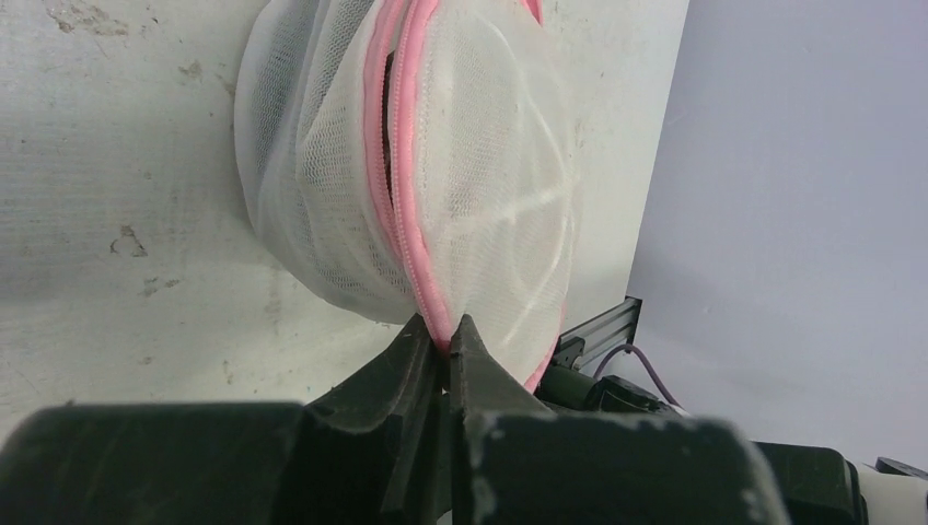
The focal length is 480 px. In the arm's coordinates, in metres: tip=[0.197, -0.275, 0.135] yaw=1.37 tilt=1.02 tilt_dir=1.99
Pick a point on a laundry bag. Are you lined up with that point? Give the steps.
Laundry bag: at (407, 141)
Spot straight below the gripper: (377, 296)
Offset right in the picture ≈ -0.018 m, after correcting for the viewing angle (in raw pixels, the point is right of the landing spot)
Offset up in the picture ≈ 0.057 m
Picture right, in the arm's axes = (cos(yaw), sin(yaw)) = (cos(1.37), sin(1.37)) = (0.199, 0.980)
Picture up, in the arm's axes = (-sin(yaw), cos(yaw)) = (-0.980, 0.199)
Move = offset right × picture right + offset up × picture up = -0.018 × (0.199, 0.980) + 0.057 × (-0.980, 0.199) = (-0.059, -0.006) m
New position = tip + move = (0.197, -0.275) + (-0.059, -0.006) = (0.138, -0.281) m
Length of the move = √((-0.059)² + (-0.006)²) = 0.059 m
Lined up (within 0.02 m)? 0.059 ≥ 0.02, so no
